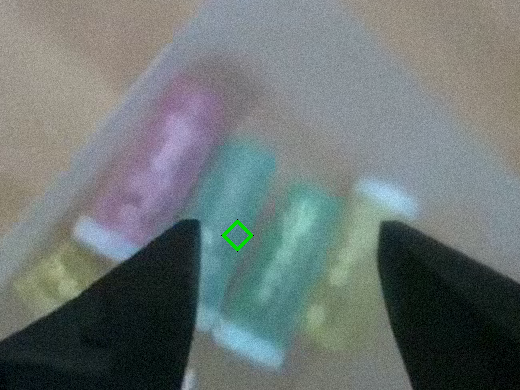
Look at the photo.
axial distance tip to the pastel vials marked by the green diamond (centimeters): 7.4
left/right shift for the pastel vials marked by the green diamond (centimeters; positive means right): -1.5
